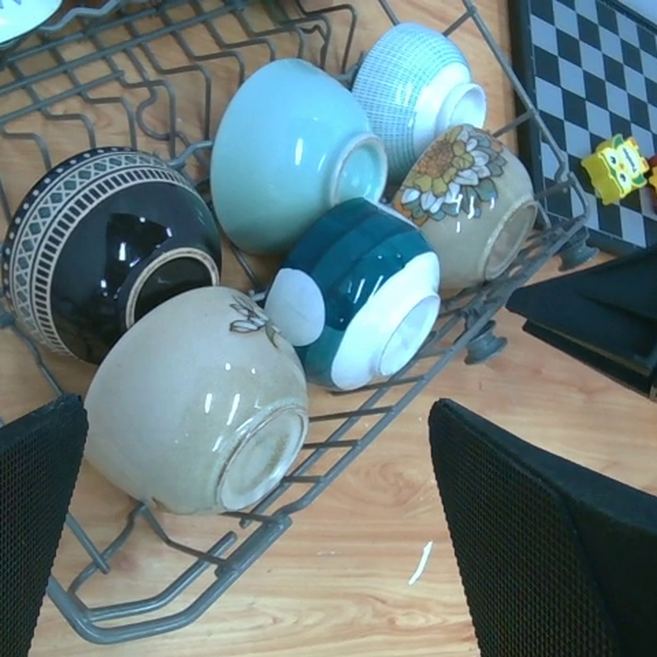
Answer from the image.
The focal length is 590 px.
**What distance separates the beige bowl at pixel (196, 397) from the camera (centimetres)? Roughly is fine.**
25 centimetres or so.

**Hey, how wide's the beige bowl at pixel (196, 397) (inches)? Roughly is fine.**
The beige bowl at pixel (196, 397): about 4 inches.

